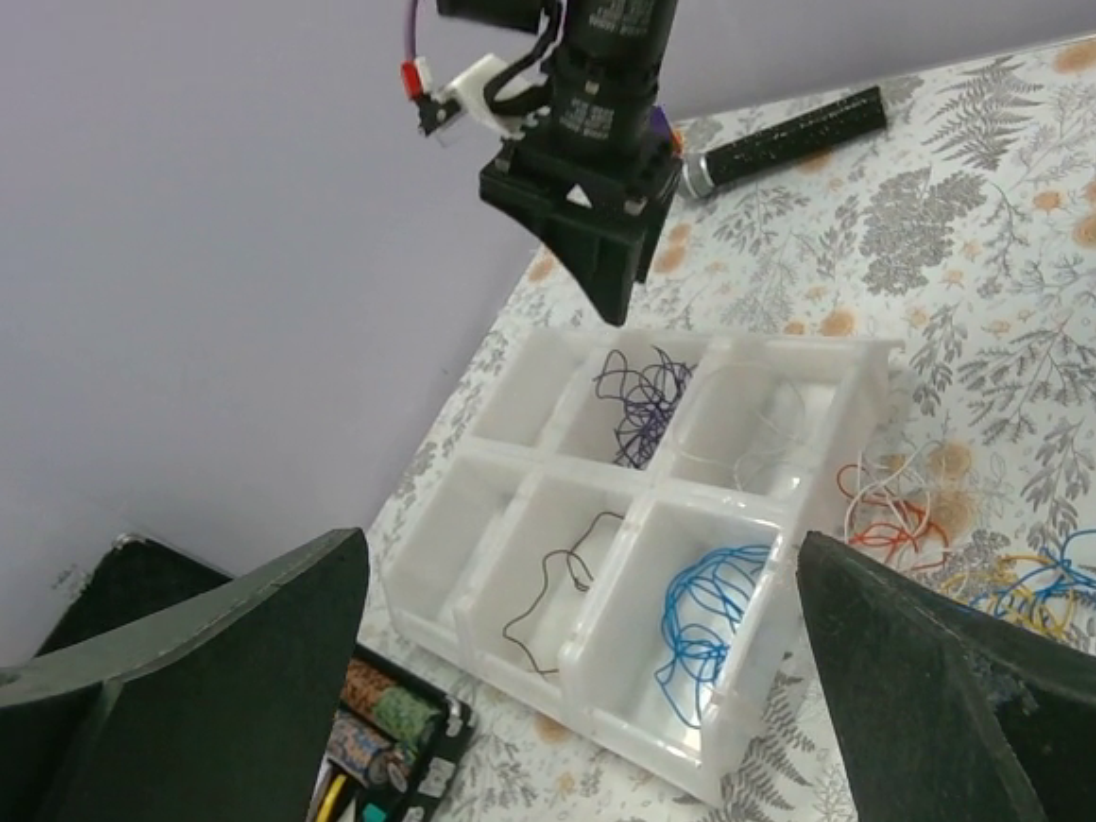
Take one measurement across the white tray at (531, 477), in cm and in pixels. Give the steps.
Actual span ≈ 33.0 cm
Opposite edges: (538, 708), (741, 334)
Span in pixels = sqrt((741 - 538)^2 + (708 - 334)^2) = 426 px
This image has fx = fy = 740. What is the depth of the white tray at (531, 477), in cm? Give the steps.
Distance = focal length * actual span / span in pixels = 740 * 33.0 / 426 = 57.3 cm
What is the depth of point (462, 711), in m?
0.61
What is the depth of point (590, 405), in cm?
65.5
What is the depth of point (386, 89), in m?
0.83
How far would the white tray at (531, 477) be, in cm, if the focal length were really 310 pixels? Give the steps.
Distance = focal length * actual span / span in pixels = 310 * 33.0 / 426 = 24.0 cm
